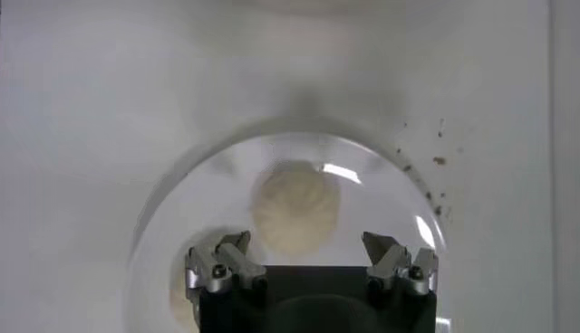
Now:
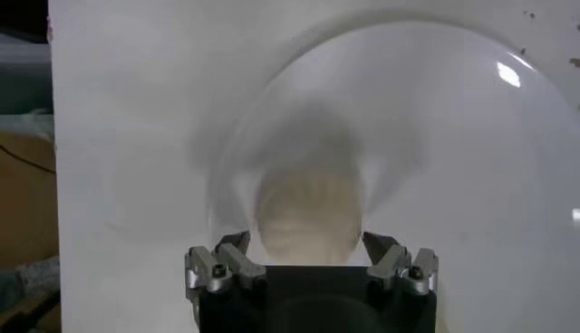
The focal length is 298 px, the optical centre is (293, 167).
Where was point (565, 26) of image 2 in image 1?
[429, 133]
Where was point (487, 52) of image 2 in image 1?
[366, 154]
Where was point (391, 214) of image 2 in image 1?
hidden
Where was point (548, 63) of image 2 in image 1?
[419, 161]
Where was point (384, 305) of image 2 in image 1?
on the gripper
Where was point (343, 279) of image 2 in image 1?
on the gripper
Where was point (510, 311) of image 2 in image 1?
out of view
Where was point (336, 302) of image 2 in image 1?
on the gripper
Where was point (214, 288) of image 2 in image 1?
on the gripper
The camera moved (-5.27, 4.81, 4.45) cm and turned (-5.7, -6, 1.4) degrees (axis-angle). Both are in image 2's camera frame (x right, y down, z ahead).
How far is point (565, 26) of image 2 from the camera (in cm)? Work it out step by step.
Match in image 1: (429, 133)
Lens distortion: small
Corrected for the turn = (429, 133) rotated by (5.7, 6, -1.4) degrees = (470, 96)
Shift in x = 470 − 565 = -95 px
Pixels from centre = 470 − 293 = 177 px
Depth = (focal length × move right − pixels from centre × move ahead) ÷ shift = (298 × (-5.27) − 177 × 4.45) ÷ (-95) = (-1570.46 − 787.65) ÷ (-95) = -2358.11 ÷ (-95) = 24.8 cm
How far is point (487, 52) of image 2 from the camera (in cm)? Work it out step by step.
Match in image 1: (366, 154)
Lens distortion: small
Corrected for the turn = (366, 154) rotated by (5.7, 6, -1.4) degrees = (400, 121)
Shift in x = 400 − 487 = -87 px
Pixels from centre = 400 − 293 = 107 px
Depth = (focal length × move right − pixels from centre × move ahead) ÷ shift = (298 × (-5.27) − 107 × 4.45) ÷ (-87) = (-1570.46 − 476.15) ÷ (-87) = -2046.61 ÷ (-87) = 23.5 cm
